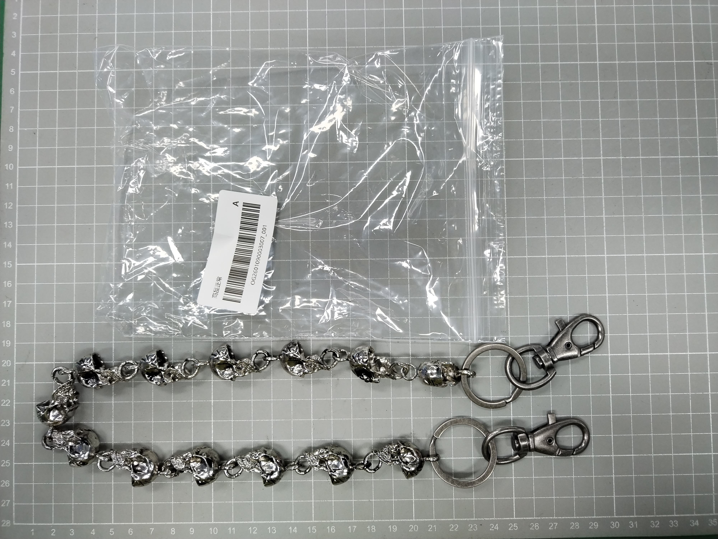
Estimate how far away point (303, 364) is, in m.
0.257
